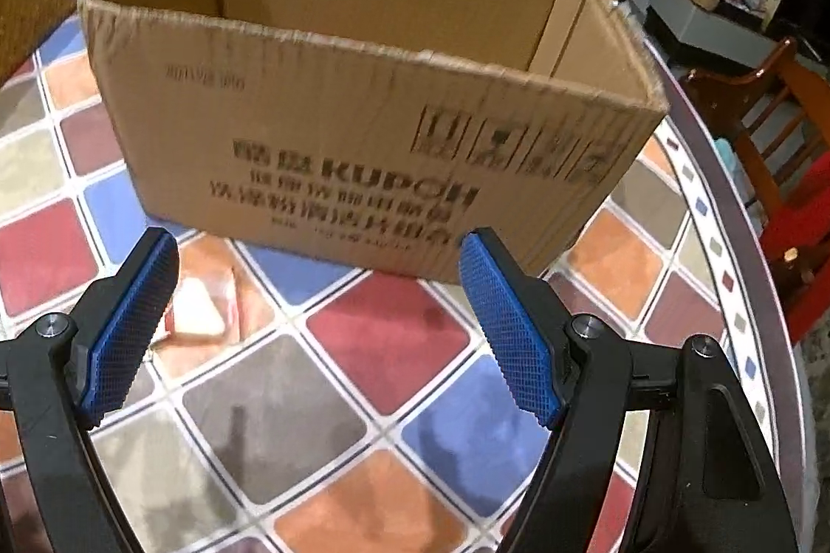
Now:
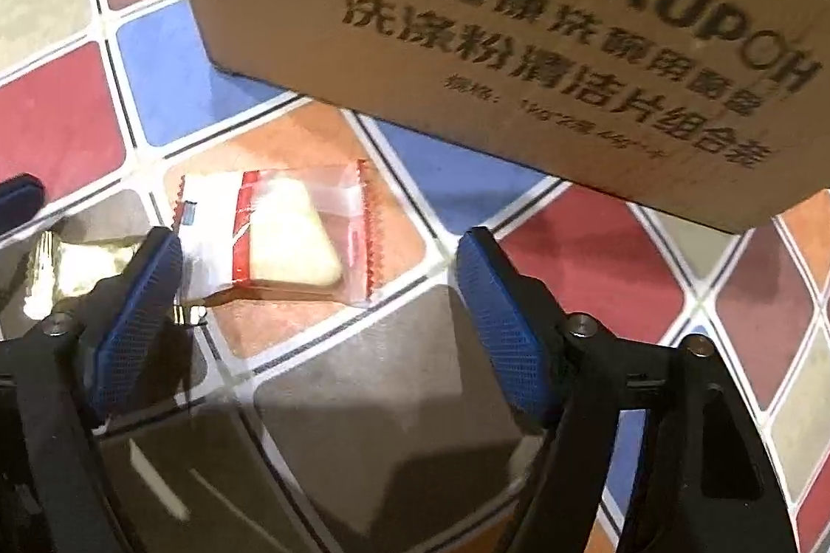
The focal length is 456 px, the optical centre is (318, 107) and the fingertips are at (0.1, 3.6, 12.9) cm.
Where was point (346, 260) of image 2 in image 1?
[228, 322]
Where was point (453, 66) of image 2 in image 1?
[271, 213]
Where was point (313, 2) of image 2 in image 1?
[195, 186]
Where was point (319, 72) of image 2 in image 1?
[206, 219]
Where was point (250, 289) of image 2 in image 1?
[176, 338]
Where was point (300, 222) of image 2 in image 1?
[201, 302]
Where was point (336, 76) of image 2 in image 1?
[216, 220]
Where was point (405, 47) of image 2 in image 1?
[245, 206]
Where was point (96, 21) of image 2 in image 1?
[68, 183]
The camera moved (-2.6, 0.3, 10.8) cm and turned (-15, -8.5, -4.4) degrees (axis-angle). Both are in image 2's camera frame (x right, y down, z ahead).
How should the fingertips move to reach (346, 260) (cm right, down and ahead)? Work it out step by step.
Same point in image 1: (228, 322)
Lens distortion: too large to triangulate
Depth ≈ 12.0 cm
Right of the camera ≈ 0.8 cm
Down from the camera ≈ 4.2 cm
From the fingertips = (right, down, depth) − fingertips = (0.8, 4.2, 12.0) − (0.1, 3.6, 12.9) = (0.7, 0.6, -0.9) cm
Would the fingertips close on that exact spot? yes
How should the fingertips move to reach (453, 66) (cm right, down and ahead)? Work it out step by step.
Same point in image 1: (271, 213)
Lens distortion: small
With the camera's turn undone = (271, 213) rotated by (15, 8.5, 4.4) degrees = (336, 90)
Parallax in x = 336 − 453 = -117 px
Pixels from centre = 336 − 318 = 18 px
Depth = (focal length × move right − pixels from centre × move ahead) ÷ parallax = (456 × (-2.6) − 18 × 10.8) ÷ (-117) = (-1185.6 − 194.4) ÷ (-117) = -1380 ÷ (-117) = 11.8 cm
Right of the camera = (x − centre x) × depth ÷ focal length = (453 − 318) × 11.8 ÷ 456 = 3.5 cm
Down from the camera = (y − centre y) × depth ÷ focal length = (66 − 107) × 11.8 ÷ 456 = -1.1 cm
From the fingertips = (right, down, depth) − fingertips = (3.5, -1.1, 11.8) − (0.1, 3.6, 12.9) = (3.4, -4.7, -1.1) cm
Would the fingertips close on that exact spot? no
